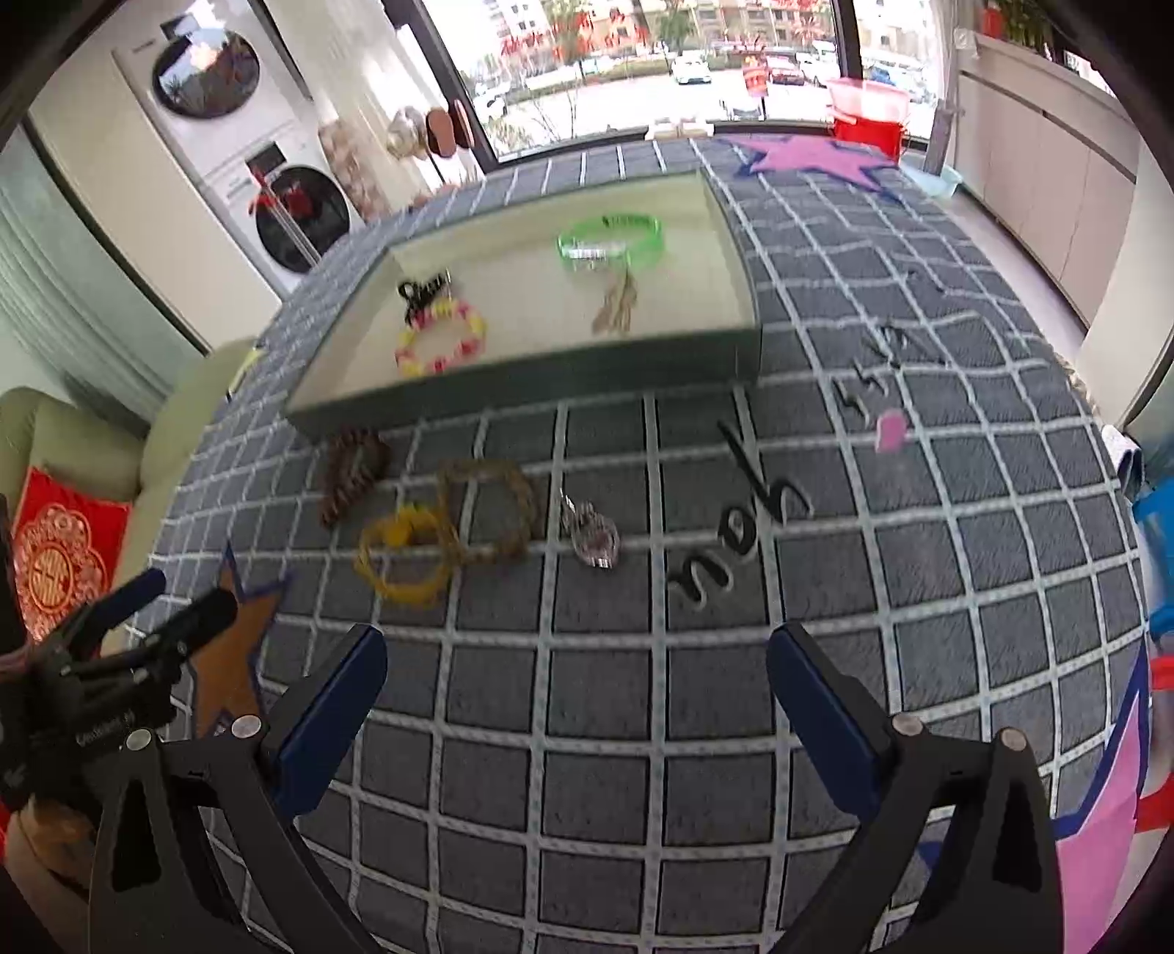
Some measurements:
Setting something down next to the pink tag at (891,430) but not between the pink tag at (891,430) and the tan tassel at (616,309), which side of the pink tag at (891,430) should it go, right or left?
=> Right
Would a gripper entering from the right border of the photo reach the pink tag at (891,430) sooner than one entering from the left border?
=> Yes
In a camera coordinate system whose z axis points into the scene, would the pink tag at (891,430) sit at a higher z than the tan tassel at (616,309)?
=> No
